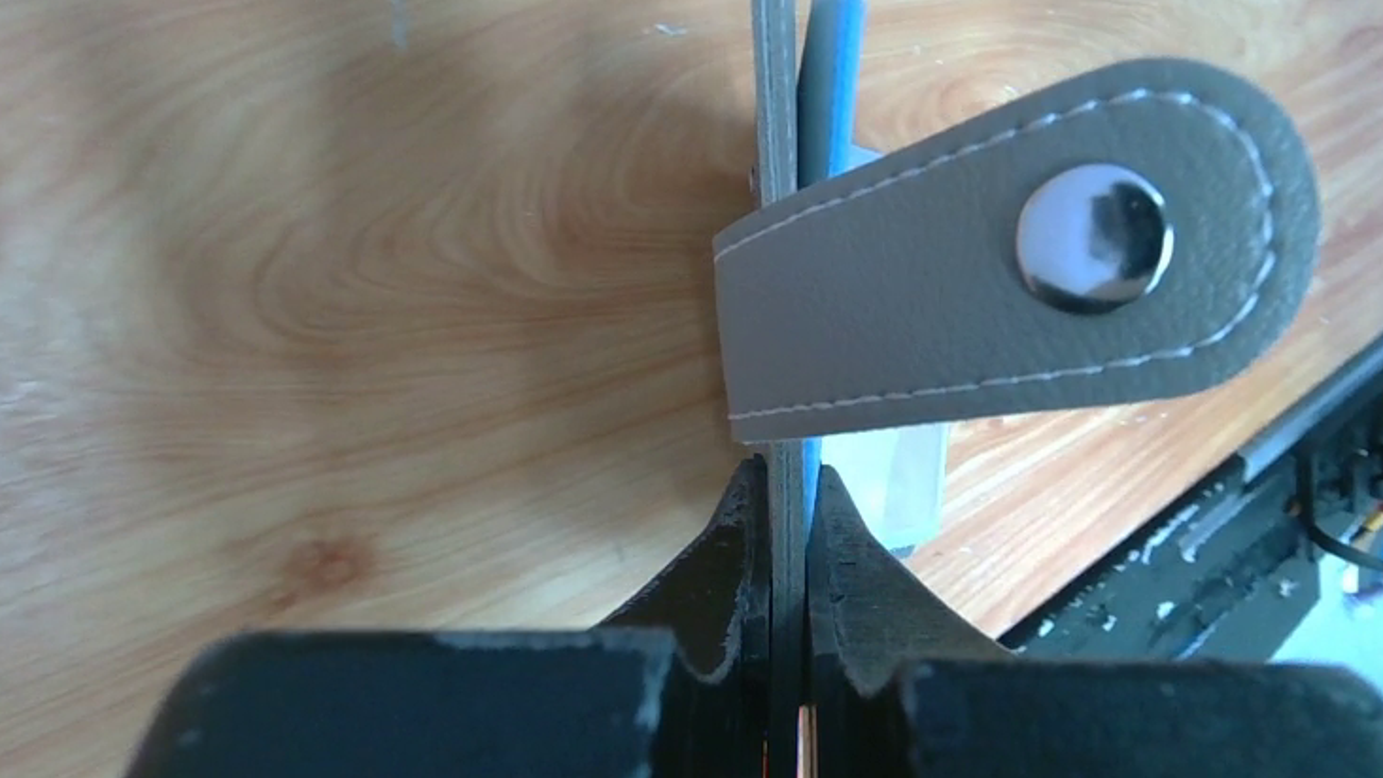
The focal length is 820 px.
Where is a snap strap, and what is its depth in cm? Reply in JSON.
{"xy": [1004, 289], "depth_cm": 6.4}
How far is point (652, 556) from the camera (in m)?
0.189
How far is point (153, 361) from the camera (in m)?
0.128
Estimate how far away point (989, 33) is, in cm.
23.4
